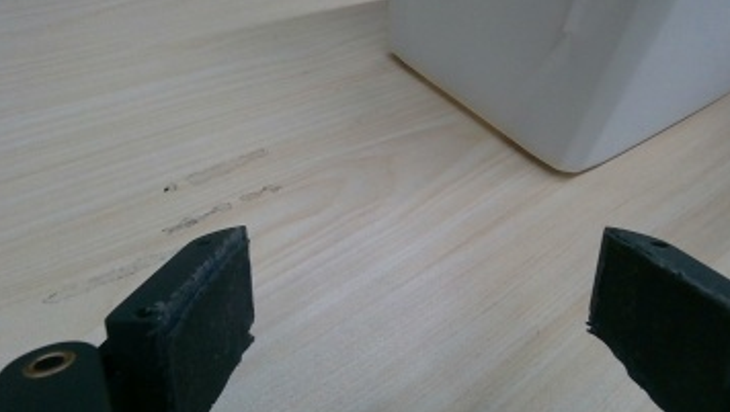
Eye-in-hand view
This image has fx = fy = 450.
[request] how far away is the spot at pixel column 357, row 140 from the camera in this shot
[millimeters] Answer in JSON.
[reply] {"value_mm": 235}
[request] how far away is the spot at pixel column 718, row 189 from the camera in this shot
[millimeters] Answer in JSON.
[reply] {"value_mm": 223}
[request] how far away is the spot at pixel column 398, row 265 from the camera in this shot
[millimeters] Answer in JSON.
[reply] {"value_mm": 181}
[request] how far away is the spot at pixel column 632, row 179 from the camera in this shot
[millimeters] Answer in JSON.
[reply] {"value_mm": 225}
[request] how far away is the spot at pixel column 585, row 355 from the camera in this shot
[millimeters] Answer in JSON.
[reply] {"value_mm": 156}
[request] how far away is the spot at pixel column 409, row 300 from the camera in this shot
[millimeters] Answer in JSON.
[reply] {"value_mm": 169}
